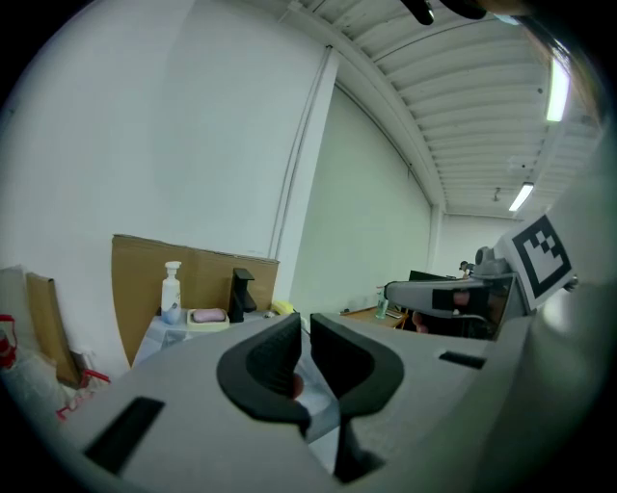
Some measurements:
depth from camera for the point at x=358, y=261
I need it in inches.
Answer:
50.4 in
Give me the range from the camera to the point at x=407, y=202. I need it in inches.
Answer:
77.7 in
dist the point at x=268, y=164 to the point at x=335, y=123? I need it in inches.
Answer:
34.6 in
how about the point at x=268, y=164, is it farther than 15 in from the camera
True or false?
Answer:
true
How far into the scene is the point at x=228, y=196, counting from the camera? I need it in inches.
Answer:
18.9 in
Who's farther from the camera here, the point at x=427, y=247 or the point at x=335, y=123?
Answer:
the point at x=427, y=247
